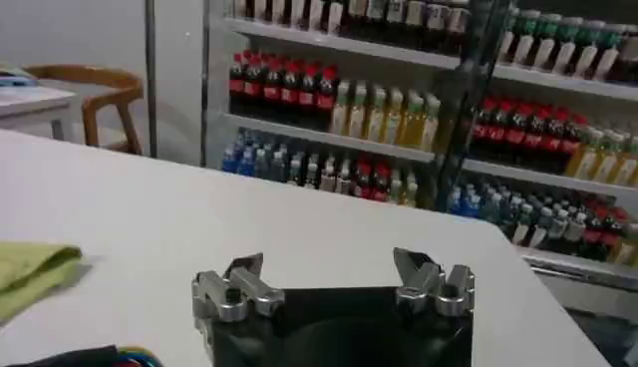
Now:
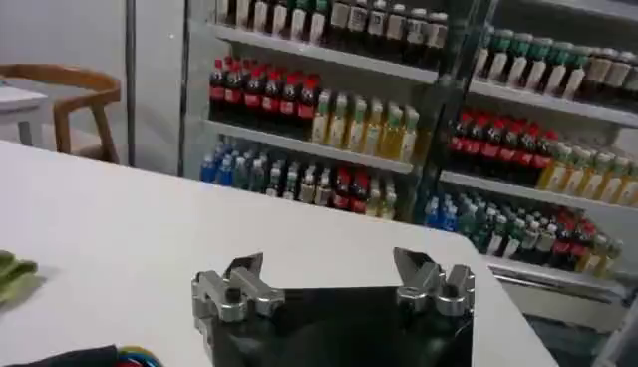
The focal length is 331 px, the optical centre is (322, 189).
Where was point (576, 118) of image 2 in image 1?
[608, 101]
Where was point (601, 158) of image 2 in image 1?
[635, 142]
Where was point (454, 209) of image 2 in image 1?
[477, 199]
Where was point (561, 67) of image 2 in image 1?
[592, 47]
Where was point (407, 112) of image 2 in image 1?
[427, 100]
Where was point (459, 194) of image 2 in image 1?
[482, 183]
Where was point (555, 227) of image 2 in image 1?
[585, 216]
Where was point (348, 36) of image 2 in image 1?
[367, 24]
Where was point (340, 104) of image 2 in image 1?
[359, 94]
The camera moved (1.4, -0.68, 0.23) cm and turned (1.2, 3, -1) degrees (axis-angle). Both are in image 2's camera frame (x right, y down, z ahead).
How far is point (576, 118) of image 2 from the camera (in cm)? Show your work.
Match in image 1: (608, 101)
Lens distortion: small
With the camera's turn undone = (608, 101) rotated by (-1.2, -3, 1) degrees = (579, 117)
Shift in x = 579 - 576 = 3 px, too small to triangulate
Depth ≈ 154.8 cm
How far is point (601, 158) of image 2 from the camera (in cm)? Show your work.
Match in image 1: (635, 142)
Lens distortion: small
With the camera's turn undone = (635, 142) rotated by (-1.2, -3, 1) degrees = (604, 156)
Shift in x = 604 - 601 = 3 px, too small to triangulate
Depth ≈ 130.3 cm
